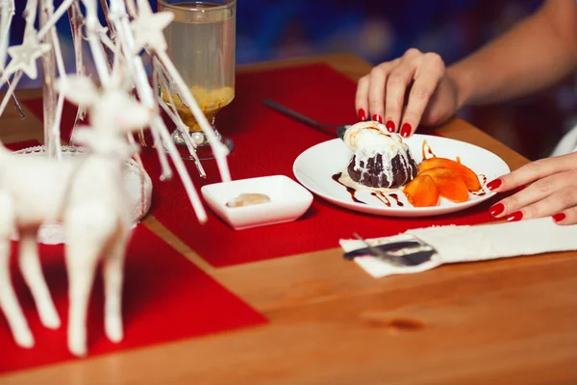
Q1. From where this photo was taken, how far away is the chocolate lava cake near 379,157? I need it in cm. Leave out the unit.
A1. 139.6

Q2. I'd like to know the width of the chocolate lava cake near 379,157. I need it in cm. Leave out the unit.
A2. 6.8

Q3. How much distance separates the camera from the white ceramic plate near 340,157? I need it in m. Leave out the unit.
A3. 1.479

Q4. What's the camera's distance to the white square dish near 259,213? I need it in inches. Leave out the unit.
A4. 51.2

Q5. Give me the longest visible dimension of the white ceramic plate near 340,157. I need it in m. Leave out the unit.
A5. 0.238

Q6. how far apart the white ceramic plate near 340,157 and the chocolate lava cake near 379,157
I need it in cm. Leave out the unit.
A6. 9.1

